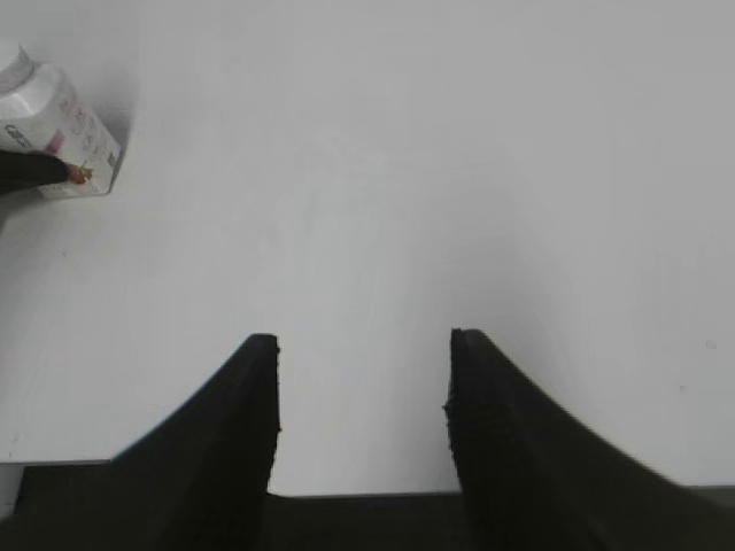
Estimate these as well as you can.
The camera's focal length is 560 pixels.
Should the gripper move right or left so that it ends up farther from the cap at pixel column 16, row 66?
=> right
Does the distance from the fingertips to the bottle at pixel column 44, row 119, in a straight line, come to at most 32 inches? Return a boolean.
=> true
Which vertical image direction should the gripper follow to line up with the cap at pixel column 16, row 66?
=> up
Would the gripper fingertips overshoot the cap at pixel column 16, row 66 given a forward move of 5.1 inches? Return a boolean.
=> false
